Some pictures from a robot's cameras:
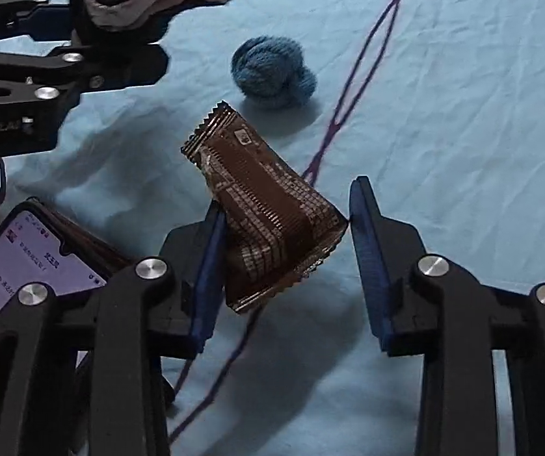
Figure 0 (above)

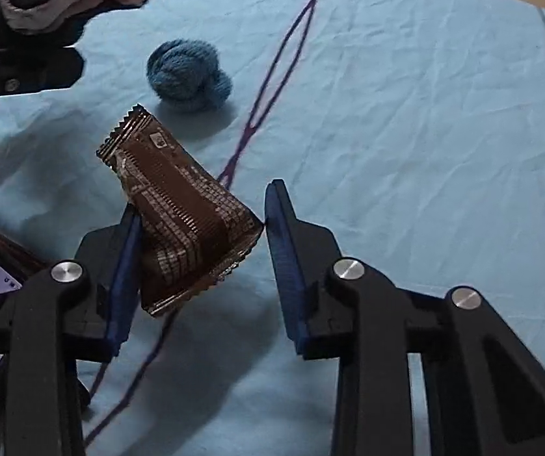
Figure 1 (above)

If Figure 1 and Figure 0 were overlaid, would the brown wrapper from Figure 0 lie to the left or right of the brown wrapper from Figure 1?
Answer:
right
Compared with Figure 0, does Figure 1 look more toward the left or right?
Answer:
right
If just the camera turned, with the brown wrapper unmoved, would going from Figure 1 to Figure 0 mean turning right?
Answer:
no
